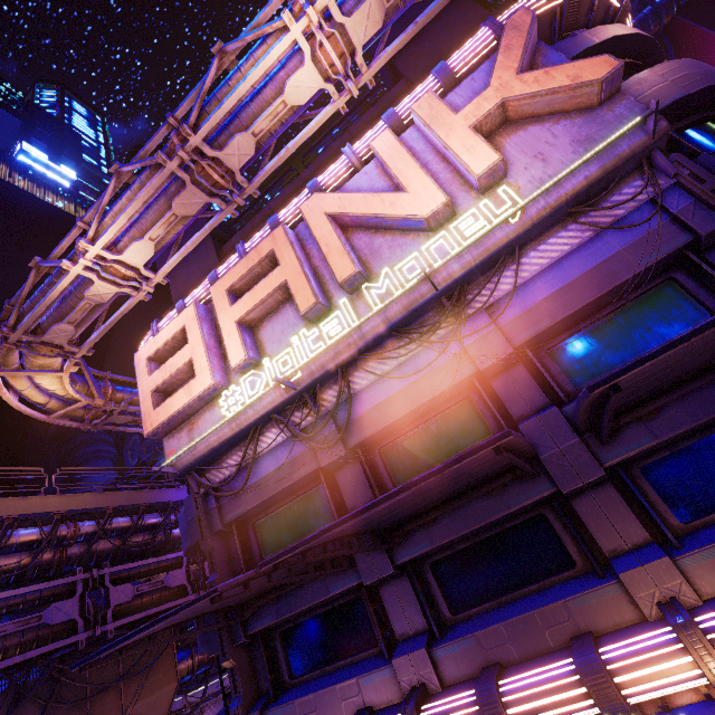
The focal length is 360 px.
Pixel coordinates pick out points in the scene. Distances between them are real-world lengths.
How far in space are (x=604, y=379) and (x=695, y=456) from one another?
532 cm

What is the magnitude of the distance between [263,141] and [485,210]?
7.69 m

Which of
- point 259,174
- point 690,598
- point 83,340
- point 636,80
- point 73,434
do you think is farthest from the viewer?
point 83,340

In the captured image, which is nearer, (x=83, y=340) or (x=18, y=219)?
(x=18, y=219)

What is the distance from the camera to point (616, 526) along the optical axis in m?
7.04

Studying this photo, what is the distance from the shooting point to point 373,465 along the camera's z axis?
9.87m

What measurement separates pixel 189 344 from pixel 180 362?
646mm

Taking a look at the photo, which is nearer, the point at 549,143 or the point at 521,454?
the point at 521,454

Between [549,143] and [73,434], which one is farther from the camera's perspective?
[73,434]

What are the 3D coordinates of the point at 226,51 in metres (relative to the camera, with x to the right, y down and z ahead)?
(-3.82, -8.89, 10.40)

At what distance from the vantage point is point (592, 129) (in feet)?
25.4

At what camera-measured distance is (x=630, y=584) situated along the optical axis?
20.7 ft

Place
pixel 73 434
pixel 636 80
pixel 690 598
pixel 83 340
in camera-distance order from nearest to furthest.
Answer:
pixel 690 598 < pixel 636 80 < pixel 73 434 < pixel 83 340

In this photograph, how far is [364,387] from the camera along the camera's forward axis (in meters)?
9.77

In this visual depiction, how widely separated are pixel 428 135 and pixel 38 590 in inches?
841

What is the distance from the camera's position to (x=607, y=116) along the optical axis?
25.2 ft

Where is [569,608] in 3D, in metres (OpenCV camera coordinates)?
(3.99, 4.73, 6.74)

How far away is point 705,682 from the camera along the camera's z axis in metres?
5.29

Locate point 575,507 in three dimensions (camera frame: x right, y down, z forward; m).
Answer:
(4.53, 3.12, 7.42)

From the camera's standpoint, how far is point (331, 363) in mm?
9602

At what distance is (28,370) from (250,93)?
1406cm

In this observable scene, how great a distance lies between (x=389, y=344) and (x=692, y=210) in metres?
6.95

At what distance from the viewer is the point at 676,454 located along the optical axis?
23.3 ft
